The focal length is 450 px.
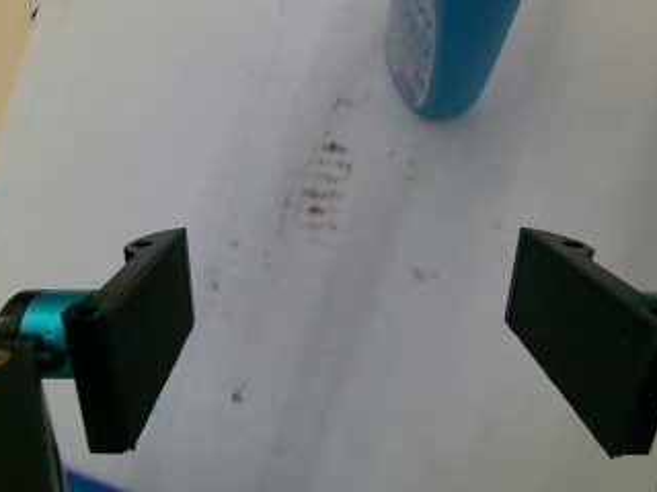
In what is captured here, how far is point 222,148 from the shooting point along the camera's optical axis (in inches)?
12.35

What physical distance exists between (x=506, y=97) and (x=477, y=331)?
155 mm

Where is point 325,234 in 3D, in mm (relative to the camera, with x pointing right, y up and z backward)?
(-2, 8, -298)

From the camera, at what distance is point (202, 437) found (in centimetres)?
28.8

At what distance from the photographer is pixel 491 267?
0.28m

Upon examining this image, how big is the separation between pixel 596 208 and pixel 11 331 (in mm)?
309

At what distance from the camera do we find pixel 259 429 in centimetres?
28.5

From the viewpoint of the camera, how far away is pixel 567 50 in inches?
11.81

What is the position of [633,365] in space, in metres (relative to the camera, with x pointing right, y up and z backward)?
(0.049, -0.019, -0.073)

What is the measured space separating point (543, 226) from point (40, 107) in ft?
1.23

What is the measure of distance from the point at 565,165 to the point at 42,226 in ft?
1.21

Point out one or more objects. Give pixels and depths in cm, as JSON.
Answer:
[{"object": "bottle", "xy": [452, 50], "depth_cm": 22.5}, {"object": "stains", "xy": [329, 179], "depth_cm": 30.3}]

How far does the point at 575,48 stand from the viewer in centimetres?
30.0

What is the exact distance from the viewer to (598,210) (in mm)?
284

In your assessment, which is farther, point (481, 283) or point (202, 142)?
point (202, 142)

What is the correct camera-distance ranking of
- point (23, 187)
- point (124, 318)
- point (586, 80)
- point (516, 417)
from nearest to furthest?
point (124, 318) → point (516, 417) → point (586, 80) → point (23, 187)

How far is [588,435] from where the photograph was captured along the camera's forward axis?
0.877 feet
